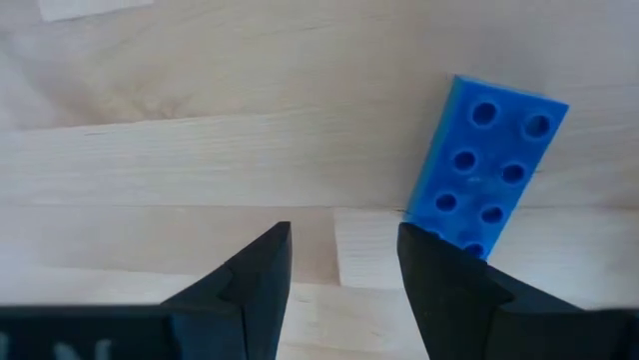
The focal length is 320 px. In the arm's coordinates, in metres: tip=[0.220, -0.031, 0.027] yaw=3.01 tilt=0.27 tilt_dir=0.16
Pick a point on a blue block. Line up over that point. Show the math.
Blue block: pixel (500, 123)
Where the gripper would land: (365, 179)
Gap right in the picture ≈ 0.043 m
Gap up in the picture ≈ 0.037 m
Picture right, in the arm's axes = (cos(yaw), sin(yaw)) = (cos(3.01), sin(3.01)) = (-0.991, 0.131)
Picture up, in the arm's axes = (-sin(yaw), cos(yaw)) = (-0.131, -0.991)
Move = gap right * picture right + gap up * picture up = 0.043 * (-0.991, 0.131) + 0.037 * (-0.131, -0.991) = (-0.047, -0.031) m
Goal = tip + move = (0.220, -0.031) + (-0.047, -0.031) = (0.173, -0.062) m
Length of the move = sqrt((-0.047)^2 + (-0.031)^2) = 0.056 m
Already lined up (within 0.02 m)? 0.056 >= 0.02, so no
